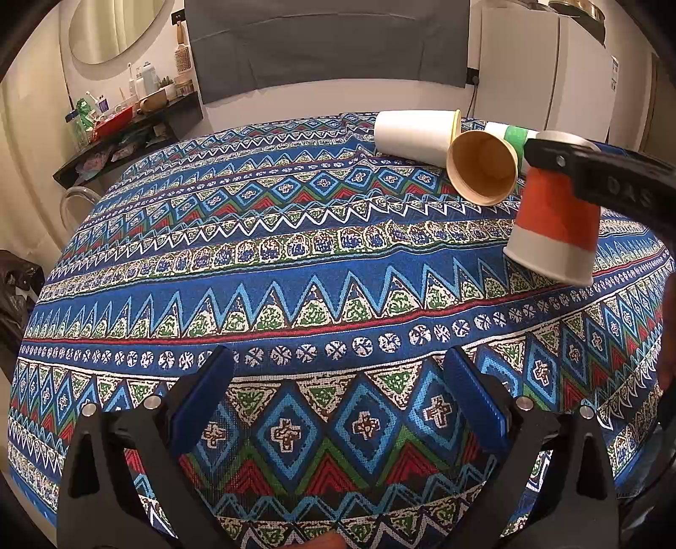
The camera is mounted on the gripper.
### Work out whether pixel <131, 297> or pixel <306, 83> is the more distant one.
pixel <306, 83>

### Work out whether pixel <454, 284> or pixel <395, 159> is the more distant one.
pixel <395, 159>

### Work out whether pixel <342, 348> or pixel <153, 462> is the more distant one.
pixel <342, 348>

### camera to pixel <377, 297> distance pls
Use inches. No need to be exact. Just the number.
6

